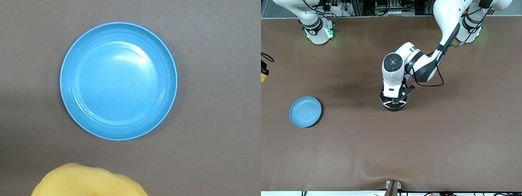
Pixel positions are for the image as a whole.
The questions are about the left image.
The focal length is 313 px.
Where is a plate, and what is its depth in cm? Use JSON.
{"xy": [118, 80], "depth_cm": 53.8}
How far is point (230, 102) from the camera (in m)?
0.544
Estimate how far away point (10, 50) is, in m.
0.542
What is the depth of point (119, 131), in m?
0.549
